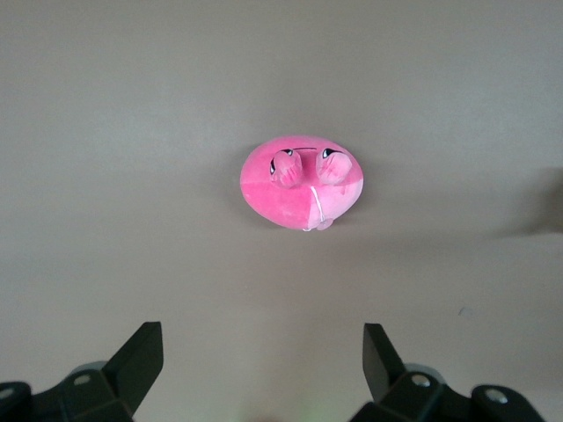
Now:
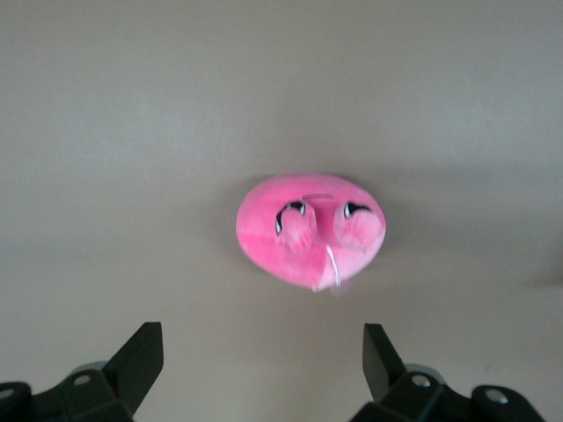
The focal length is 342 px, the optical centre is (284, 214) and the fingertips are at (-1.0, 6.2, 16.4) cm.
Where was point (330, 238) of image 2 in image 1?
[313, 180]
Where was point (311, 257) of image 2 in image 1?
[300, 196]
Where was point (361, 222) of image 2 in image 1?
[335, 159]
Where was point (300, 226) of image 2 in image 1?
[287, 163]
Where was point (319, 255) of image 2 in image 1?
[306, 194]
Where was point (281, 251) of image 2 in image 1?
[276, 194]
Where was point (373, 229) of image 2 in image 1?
[345, 164]
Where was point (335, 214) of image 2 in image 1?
[316, 159]
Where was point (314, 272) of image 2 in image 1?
[303, 211]
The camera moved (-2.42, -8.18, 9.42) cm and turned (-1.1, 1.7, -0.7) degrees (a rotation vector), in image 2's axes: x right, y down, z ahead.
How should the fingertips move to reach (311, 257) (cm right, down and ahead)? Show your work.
Match in image 1: (300, 196)
Lens distortion: small
Without the rotation = (300, 196) rotated by (1.1, -1.7, 0.7) degrees = (290, 190)
Shift in y = 190 - 257 = -67 px
Pixels from centre = 190 - 214 = -24 px
Depth = (focal length × move down - pixels from centre × move ahead) / shift = (342 × (-8.18) - (-24) × 9.42) / (-67) = (-2797.56 - (-226.08)) / (-67) = -2571.48 / (-67) = 38.4 cm
Right of the camera = (x - centre x) × depth / focal length = (311 - 284) × 38.4 / 342 = 3.0 cm
Down from the camera = (y - centre y) × depth / focal length = (257 - 214) × 38.4 / 342 = 4.8 cm
From the fingertips = (right, down, depth) - fingertips = (3.0, 4.8, 38.4) - (-1.0, 6.2, 16.4) = (4.0, -1.4, 22.0) cm
Between the fingers? no
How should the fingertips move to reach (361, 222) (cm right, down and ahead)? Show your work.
Match in image 1: (335, 159)
Lens distortion: small
Without the rotation = (335, 159) rotated by (1.1, -1.7, 0.7) degrees = (326, 153)
Shift in y = 153 - 222 = -69 px
Pixels from centre = 153 - 214 = -61 px
Depth = (focal length × move down - pixels from centre × move ahead) / shift = (342 × (-8.18) - (-61) × 9.42) / (-69) = (-2797.56 - (-574.62)) / (-69) = -2222.94 / (-69) = 32.2 cm
Right of the camera = (x - centre x) × depth / focal length = (361 - 284) × 32.2 / 342 = 7.2 cm
Down from the camera = (y - centre y) × depth / focal length = (222 - 214) × 32.2 / 342 = 0.8 cm
From the fingertips = (right, down, depth) - fingertips = (7.2, 0.8, 32.2) - (-1.0, 6.2, 16.4) = (8.2, -5.4, 15.8) cm
Between the fingers? no
